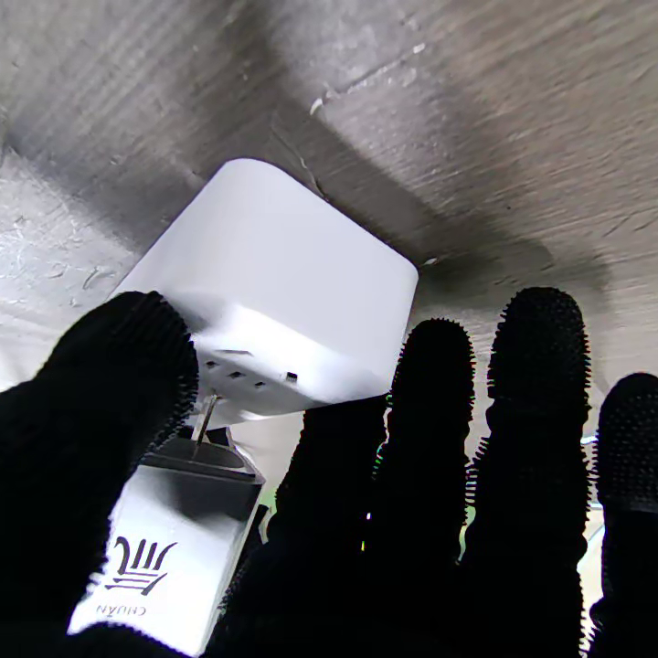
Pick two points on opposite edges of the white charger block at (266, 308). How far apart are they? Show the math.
Physical size ≈ 4.8 cm
Endpoints: (171, 226), (368, 396)
Size in the image = sqrt((368 - 171)^2 + (396 - 226)^2) = 260 px
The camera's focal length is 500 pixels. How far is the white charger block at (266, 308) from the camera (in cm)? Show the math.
Distance = focal length * physical size / size in the image = 500 * 4.8 / 260 = 9.2 cm
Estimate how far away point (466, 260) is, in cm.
10.9
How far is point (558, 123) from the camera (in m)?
0.072
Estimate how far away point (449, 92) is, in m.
0.069
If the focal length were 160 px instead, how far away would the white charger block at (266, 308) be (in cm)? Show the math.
Distance = focal length * physical size / size in the image = 160 * 4.8 / 260 = 3.0 cm
